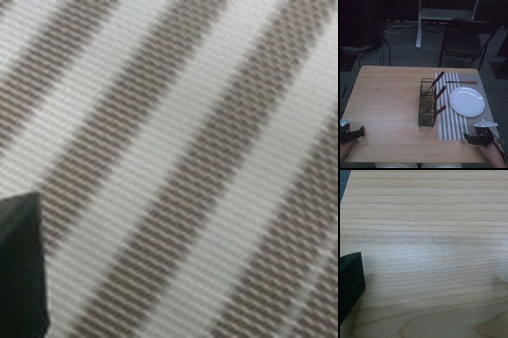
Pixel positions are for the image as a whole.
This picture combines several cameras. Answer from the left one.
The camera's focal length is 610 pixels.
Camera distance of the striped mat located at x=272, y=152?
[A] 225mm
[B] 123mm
[B] 123mm

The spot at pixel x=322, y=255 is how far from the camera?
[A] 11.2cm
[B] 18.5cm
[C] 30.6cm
[A] 11.2cm

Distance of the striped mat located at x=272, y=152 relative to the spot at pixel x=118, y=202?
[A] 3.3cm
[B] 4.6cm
[A] 3.3cm

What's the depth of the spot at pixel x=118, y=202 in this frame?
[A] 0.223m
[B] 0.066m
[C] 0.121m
[C] 0.121m

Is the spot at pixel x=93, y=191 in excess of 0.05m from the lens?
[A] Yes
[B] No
[A] Yes

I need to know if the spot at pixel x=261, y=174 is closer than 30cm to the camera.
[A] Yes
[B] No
[A] Yes

